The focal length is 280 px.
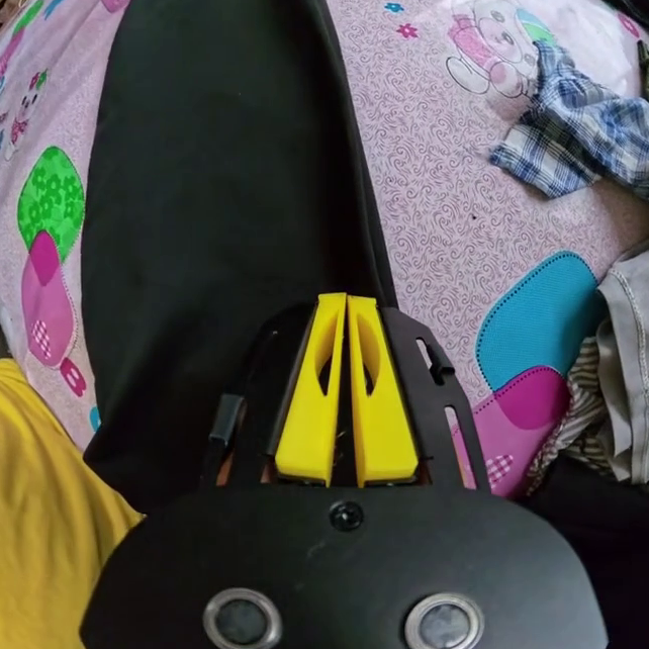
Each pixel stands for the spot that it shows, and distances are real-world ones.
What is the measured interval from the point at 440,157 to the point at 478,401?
176 mm

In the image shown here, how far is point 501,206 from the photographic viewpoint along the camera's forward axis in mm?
156

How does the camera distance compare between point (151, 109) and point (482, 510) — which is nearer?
point (482, 510)

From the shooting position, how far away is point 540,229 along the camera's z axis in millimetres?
154

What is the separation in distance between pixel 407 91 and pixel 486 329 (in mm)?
173

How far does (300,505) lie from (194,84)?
9.63 inches

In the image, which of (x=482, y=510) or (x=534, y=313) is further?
(x=534, y=313)

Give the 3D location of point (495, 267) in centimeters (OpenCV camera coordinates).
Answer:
(11.5, -3.7, 16.6)

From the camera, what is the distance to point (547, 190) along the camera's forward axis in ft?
0.461

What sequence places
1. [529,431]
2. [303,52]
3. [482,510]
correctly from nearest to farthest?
[482,510] < [303,52] < [529,431]

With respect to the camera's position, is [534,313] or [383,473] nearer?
[383,473]

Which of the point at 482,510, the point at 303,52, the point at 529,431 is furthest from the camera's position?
the point at 529,431

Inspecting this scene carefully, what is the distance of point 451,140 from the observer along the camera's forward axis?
14.9 cm

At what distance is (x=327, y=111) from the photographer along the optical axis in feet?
0.482

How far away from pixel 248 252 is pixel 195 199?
5.3cm

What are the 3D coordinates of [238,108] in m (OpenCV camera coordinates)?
(-0.061, -0.142, 0.150)

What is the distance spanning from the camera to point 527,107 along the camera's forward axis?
0.132 m

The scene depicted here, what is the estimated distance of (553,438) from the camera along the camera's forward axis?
0.178 metres

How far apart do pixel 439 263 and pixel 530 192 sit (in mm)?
88

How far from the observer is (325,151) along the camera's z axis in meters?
0.155

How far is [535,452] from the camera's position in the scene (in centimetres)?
19.3

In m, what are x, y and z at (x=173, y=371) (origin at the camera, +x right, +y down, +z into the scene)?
(-0.111, 0.036, 0.191)

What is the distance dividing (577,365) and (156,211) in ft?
1.096
